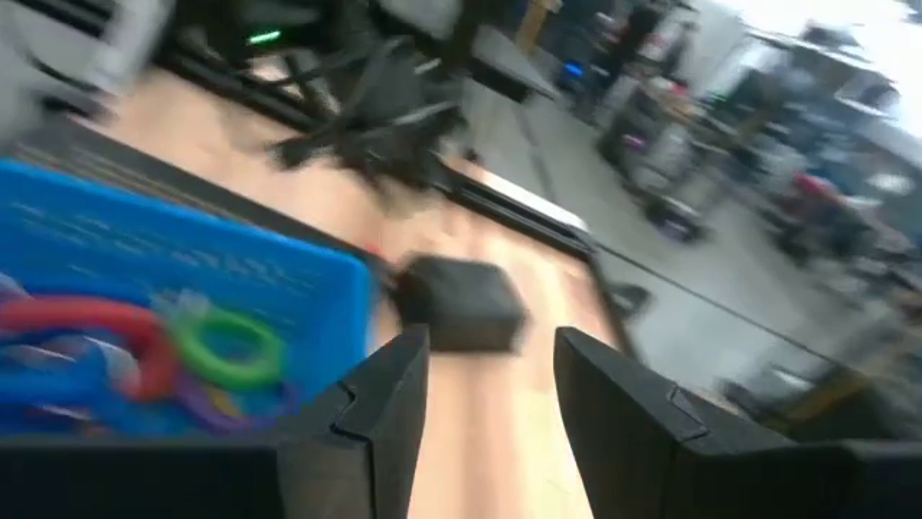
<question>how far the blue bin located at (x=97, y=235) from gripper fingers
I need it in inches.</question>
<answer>7.0 inches</answer>
